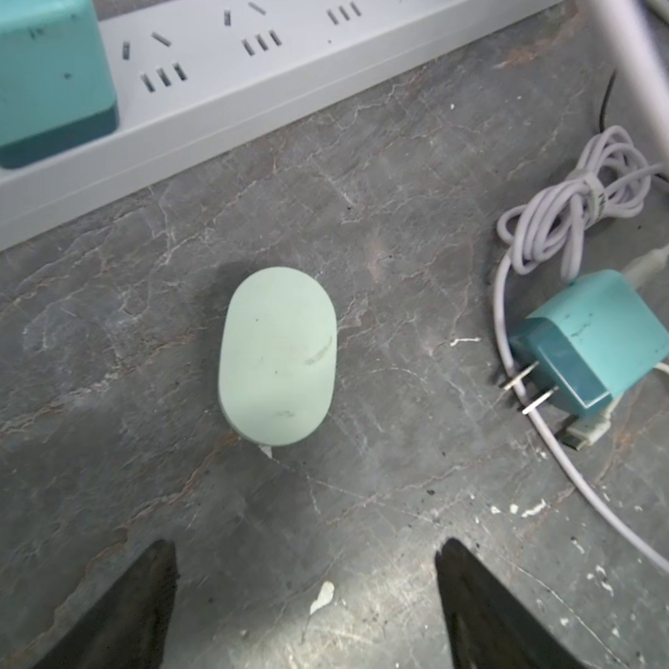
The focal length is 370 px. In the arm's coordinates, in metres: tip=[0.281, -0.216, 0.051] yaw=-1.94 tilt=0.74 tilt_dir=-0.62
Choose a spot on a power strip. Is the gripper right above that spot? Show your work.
Power strip: at (350, 51)
Going straight down, the gripper lands at: (275, 514)
Offset right in the picture: about 0.025 m
Offset up in the picture: about 0.177 m
Picture right, in the arm's axes = (cos(yaw), sin(yaw)) = (cos(-1.94), sin(-1.94)) = (-0.361, -0.933)
Picture up, in the arm's axes = (-sin(yaw), cos(yaw)) = (0.933, -0.361)
Move = offset right * picture right + offset up * picture up = 0.025 * (-0.361, -0.933) + 0.177 * (0.933, -0.361) = (0.156, -0.087) m
New position = tip + move = (0.281, -0.216) + (0.156, -0.087) = (0.437, -0.303) m
Length of the move = sqrt(0.156^2 + (-0.087)^2) = 0.179 m
Lined up (within 0.02 m)? 0.179 >= 0.02, so no
